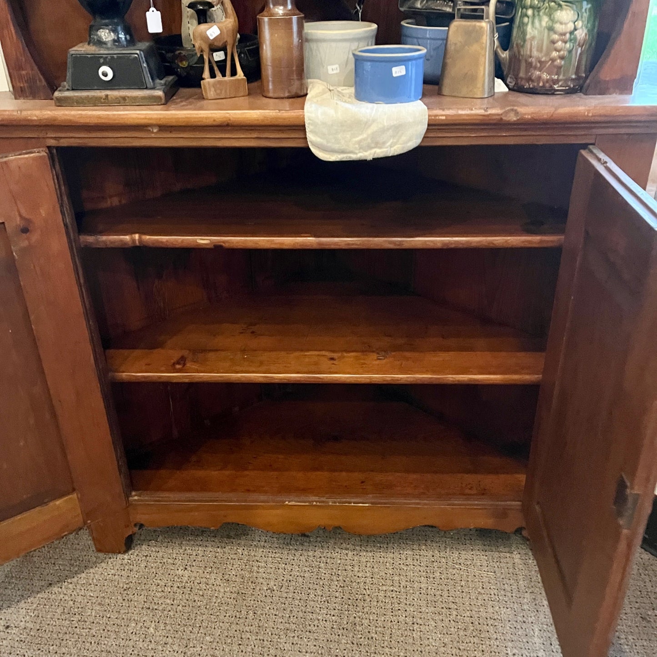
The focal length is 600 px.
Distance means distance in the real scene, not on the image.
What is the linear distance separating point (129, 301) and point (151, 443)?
386 millimetres

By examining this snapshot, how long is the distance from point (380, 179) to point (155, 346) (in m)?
0.63

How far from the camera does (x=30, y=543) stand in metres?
1.23

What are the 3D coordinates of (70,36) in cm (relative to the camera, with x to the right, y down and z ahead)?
(-47, -54, 110)

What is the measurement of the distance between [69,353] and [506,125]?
0.87m

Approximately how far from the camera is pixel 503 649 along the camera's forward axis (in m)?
1.16

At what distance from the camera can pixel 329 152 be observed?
3.10 ft

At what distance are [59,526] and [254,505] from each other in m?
0.41

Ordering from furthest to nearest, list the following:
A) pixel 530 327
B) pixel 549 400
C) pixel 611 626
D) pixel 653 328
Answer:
1. pixel 530 327
2. pixel 549 400
3. pixel 611 626
4. pixel 653 328

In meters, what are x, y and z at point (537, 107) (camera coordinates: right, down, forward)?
(0.32, -0.34, 0.93)

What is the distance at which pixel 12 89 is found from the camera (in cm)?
104

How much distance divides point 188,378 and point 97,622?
54 centimetres

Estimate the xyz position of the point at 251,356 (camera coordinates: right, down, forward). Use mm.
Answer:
(-161, 59, 1244)

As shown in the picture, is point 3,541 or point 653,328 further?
point 3,541

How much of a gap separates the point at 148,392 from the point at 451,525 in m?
0.78

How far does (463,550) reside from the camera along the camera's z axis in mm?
1380

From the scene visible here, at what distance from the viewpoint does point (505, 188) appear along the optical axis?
1.25 meters

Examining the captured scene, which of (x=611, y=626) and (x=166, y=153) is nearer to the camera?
(x=611, y=626)

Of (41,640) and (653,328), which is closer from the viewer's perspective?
(653,328)

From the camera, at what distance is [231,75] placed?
3.51 feet

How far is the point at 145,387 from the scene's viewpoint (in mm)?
1457

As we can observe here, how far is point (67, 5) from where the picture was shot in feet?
3.53

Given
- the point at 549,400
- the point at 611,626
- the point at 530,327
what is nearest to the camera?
the point at 611,626
